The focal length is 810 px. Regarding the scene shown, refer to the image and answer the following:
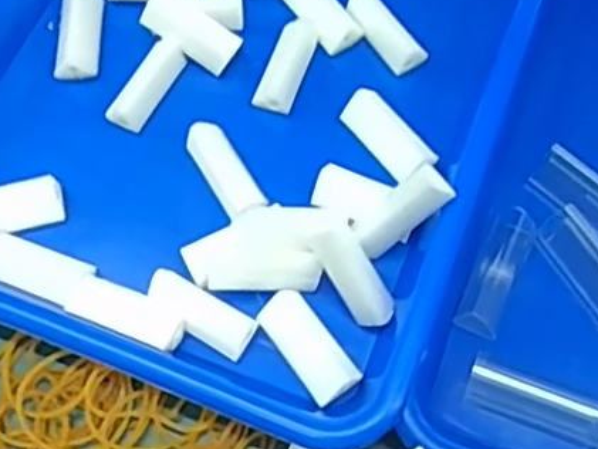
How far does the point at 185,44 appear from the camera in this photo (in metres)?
0.382

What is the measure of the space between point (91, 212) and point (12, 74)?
3.41 inches

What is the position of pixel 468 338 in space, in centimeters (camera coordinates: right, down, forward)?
(7.0, 4.7, 33.7)

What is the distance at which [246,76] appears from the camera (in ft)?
1.278

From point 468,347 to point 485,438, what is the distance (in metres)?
0.036

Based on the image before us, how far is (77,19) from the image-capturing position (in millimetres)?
392

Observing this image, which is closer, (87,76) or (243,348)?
(243,348)

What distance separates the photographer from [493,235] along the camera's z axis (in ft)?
1.156

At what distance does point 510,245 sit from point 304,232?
9.2 cm

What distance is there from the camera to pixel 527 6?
37.8cm

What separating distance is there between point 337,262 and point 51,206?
0.128 m

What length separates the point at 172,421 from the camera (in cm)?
32.5

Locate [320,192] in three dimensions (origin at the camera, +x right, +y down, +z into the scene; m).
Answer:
(0.009, -0.014, 0.350)

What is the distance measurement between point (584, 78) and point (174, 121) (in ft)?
0.651

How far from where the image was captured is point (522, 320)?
0.341 metres

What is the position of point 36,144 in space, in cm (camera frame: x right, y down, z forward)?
(-12.3, -3.8, 37.8)

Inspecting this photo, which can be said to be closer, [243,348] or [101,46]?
[243,348]

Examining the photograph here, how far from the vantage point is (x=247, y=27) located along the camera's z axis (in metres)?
0.400

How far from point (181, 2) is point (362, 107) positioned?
10.0cm

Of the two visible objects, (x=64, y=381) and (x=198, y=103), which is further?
(x=198, y=103)

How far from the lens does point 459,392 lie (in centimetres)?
33.0
